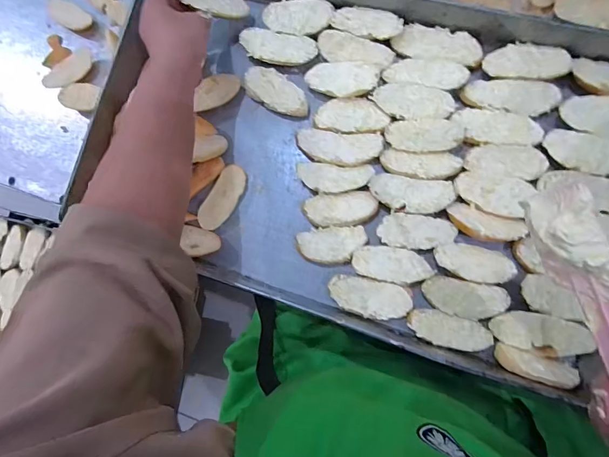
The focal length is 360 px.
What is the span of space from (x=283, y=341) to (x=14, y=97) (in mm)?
526

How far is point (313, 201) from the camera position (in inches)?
16.82

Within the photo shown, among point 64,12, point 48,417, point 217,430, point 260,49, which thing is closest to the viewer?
point 48,417

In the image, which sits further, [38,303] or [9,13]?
[9,13]

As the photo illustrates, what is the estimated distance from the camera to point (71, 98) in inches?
19.98

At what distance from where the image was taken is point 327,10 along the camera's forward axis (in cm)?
43.6

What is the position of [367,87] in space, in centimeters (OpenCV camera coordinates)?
(7.3, -16.4, 42.0)

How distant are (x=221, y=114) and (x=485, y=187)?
0.329 metres

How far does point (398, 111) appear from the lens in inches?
16.44

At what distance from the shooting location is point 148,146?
1.052ft

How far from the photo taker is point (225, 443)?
21.5 cm

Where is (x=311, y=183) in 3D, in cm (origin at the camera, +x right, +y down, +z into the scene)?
(0.9, -5.2, 42.2)

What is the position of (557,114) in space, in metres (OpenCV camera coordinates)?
(0.282, -0.127, 0.400)

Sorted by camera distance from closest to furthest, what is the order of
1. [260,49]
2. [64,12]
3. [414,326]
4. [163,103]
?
[163,103] → [414,326] → [260,49] → [64,12]

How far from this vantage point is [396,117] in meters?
0.420

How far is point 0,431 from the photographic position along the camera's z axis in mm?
154

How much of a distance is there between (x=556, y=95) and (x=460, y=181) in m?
0.145

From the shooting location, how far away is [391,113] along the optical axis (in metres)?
0.420

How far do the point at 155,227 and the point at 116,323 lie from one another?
0.090 m

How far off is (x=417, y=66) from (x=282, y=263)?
284 millimetres

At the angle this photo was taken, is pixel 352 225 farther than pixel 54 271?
Yes

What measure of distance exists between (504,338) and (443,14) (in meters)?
0.363

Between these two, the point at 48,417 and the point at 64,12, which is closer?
the point at 48,417
